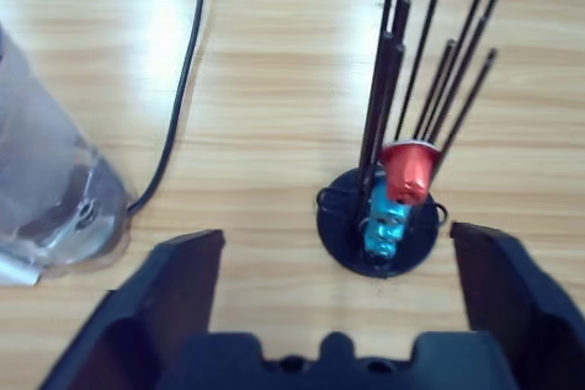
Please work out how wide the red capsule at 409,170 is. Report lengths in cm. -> 2.7cm.
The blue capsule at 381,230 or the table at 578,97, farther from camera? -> The table.
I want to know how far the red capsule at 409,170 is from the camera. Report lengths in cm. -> 19.5cm.
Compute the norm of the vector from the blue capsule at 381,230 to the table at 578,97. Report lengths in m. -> 0.312m.
